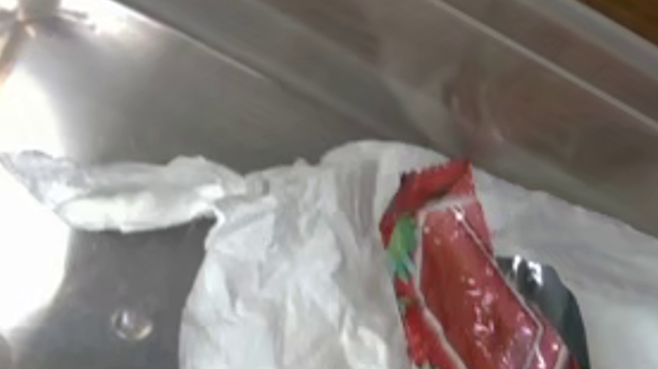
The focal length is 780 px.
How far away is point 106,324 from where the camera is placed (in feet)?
0.699

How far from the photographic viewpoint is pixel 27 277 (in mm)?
213

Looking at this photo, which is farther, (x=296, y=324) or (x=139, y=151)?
(x=139, y=151)

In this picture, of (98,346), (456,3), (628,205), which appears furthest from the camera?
(98,346)

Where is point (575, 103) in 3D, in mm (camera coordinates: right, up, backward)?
(49, 16, -155)

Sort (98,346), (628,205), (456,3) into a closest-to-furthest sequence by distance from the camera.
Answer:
(456,3), (628,205), (98,346)

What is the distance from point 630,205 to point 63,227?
15.0cm

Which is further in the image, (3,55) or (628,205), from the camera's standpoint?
(3,55)

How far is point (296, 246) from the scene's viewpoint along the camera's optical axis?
19.4cm

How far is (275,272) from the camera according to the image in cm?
19.3

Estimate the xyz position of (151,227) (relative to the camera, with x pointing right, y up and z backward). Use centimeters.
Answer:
(-4.4, -1.1, -19.6)

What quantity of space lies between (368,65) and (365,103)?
0.010 m

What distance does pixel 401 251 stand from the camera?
201mm

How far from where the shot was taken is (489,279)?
0.205 m

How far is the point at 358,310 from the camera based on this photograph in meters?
0.197

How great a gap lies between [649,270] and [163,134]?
13.7 centimetres

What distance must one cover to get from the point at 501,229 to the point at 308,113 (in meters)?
0.063

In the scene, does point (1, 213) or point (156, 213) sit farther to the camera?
point (1, 213)

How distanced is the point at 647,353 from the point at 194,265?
0.430ft

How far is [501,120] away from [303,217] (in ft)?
0.178

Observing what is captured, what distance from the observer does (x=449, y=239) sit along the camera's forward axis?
0.204m

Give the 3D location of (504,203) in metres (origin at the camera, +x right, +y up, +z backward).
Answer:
(0.047, -0.005, -0.207)

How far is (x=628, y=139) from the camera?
0.501 ft
